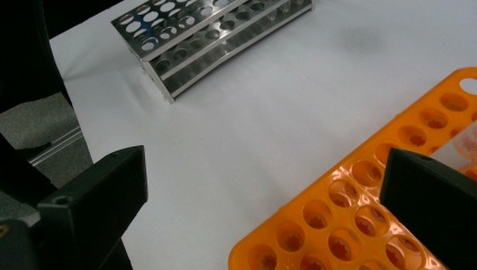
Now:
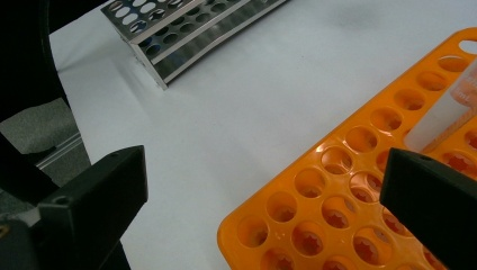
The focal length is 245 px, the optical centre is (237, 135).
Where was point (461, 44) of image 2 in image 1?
[462, 82]
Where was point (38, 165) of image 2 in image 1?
[32, 162]
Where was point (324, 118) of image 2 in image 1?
[329, 142]
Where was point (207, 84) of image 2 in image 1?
[214, 101]
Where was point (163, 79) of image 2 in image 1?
[171, 93]
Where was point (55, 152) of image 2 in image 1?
[50, 148]
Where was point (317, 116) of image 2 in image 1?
[322, 140]
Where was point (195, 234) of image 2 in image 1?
[202, 253]
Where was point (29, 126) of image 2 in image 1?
[24, 120]
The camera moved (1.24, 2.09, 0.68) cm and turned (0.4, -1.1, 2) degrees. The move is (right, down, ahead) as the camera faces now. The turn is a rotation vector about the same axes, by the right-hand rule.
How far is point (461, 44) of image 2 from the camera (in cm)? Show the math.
In image 1: (462, 82)
Lens distortion: small
Corrected for the turn = (462, 82) rotated by (-0.4, 1.1, -2) degrees = (468, 75)
Parallax in y = 75 - 44 = 31 px
Pixels from centre = 75 - 135 = -60 px
Depth = (focal length · move down - pixels from centre · move ahead) / parallax = (245 · 2.09 - (-60) · 0.68) / 31 = (512.05 - (-40.8)) / 31 = 552.85 / 31 = 17.8 cm
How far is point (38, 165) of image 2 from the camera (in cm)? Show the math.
In image 1: (32, 162)
Lens distortion: small
Corrected for the turn = (32, 162) rotated by (-0.4, 1.1, -2) degrees = (41, 170)
Parallax in y = 170 - 165 = 5 px, too small to triangulate
Depth ≈ 126.7 cm
